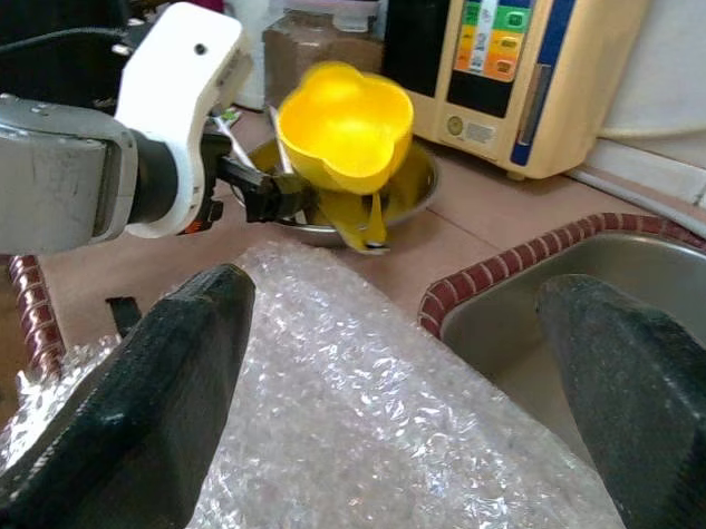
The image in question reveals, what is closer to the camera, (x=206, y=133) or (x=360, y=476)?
(x=360, y=476)

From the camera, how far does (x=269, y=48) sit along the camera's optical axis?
0.487 metres

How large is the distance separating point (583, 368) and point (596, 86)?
399 millimetres

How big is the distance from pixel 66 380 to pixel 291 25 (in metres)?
0.397

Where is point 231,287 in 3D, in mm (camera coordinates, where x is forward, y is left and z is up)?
(90, 24, -5)

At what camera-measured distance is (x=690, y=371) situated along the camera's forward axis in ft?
0.205

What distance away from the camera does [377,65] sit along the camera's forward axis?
1.591ft

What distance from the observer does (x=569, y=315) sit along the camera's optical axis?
89mm

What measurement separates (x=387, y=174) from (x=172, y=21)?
0.140 m

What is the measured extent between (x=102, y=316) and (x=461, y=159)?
37.8cm

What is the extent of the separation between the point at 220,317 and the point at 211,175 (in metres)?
0.178

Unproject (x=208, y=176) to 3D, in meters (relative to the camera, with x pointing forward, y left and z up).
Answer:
(0.236, 0.076, 0.046)

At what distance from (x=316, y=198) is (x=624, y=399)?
0.237m

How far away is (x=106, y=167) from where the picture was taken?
0.598 ft

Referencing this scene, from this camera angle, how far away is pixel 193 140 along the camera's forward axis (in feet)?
0.706

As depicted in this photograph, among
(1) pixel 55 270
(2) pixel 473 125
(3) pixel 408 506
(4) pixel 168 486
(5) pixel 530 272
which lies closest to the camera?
(4) pixel 168 486

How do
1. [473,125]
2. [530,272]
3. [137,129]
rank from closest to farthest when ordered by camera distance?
1. [137,129]
2. [530,272]
3. [473,125]

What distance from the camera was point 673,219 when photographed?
405 mm

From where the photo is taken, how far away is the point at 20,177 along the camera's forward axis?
6.15 inches

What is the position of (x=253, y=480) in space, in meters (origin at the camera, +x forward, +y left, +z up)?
(0.142, 0.031, -0.068)

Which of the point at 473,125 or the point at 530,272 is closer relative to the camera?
the point at 530,272

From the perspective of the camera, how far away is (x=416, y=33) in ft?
1.478

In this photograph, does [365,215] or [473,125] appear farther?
[473,125]
